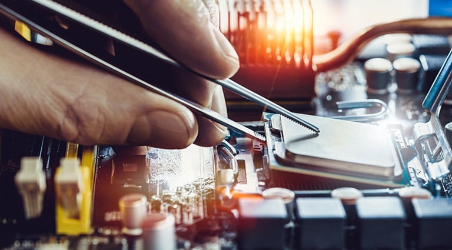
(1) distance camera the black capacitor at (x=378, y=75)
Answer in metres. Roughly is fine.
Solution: I'd say 0.33m.
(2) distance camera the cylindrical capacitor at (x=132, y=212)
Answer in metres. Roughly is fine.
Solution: I'd say 0.23m.
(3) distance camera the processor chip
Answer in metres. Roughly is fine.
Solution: I'd say 0.26m.
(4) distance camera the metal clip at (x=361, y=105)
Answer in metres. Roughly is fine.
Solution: I'd say 0.29m.
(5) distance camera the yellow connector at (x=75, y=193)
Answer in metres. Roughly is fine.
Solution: I'd say 0.23m.
